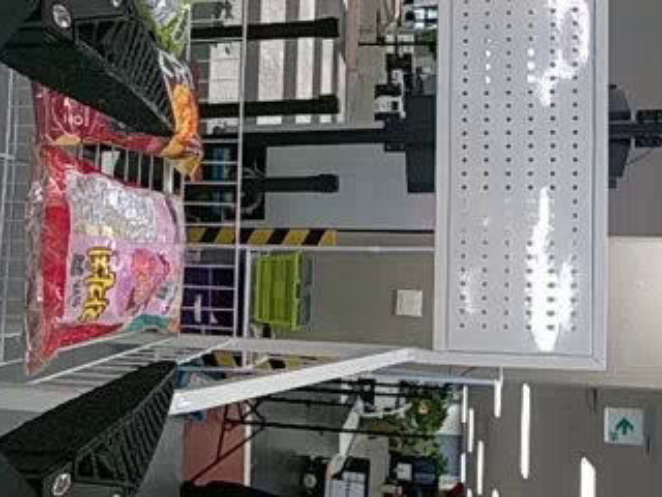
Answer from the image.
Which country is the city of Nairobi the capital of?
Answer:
Nairobi is the capital of Kenya.
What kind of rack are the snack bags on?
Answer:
A white wire rack
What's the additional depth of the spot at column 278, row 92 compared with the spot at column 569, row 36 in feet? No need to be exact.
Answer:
11
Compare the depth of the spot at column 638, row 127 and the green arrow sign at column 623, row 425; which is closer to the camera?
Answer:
spot at column 638, row 127
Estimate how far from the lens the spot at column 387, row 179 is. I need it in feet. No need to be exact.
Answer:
7
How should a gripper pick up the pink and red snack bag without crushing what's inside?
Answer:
Grip it gently, without squeezing hard
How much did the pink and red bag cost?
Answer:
Can't tell from the photo
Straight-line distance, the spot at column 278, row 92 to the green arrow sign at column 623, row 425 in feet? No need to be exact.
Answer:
11
